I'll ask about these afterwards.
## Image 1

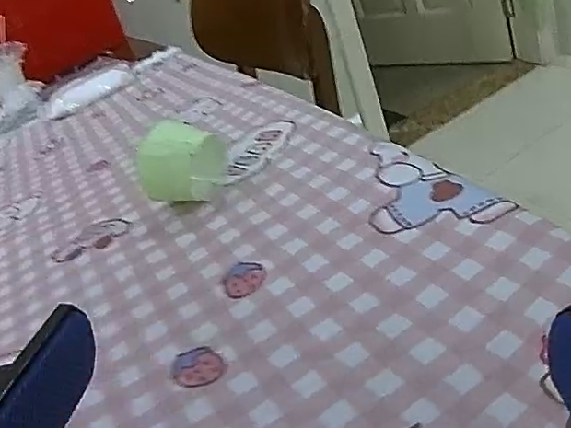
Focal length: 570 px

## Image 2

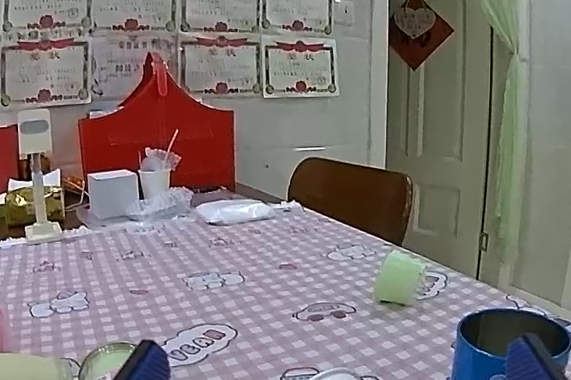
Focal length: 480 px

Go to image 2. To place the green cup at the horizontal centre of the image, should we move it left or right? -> Left
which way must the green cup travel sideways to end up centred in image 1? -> Right
